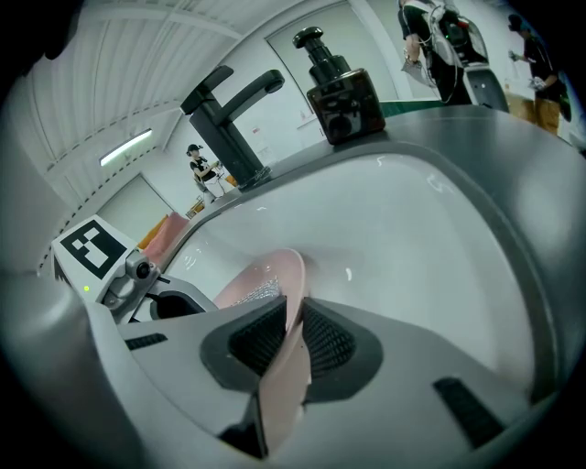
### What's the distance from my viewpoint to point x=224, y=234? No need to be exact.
I'd estimate 28 centimeters.

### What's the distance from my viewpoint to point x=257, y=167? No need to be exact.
I'd estimate 21 centimeters.

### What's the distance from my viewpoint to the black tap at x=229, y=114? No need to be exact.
I'd estimate 14 centimeters.

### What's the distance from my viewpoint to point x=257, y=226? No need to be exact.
I'd estimate 23 centimeters.

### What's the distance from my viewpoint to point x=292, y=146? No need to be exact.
I'd estimate 238 centimeters.

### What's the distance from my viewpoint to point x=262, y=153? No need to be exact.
I'd estimate 244 centimeters.

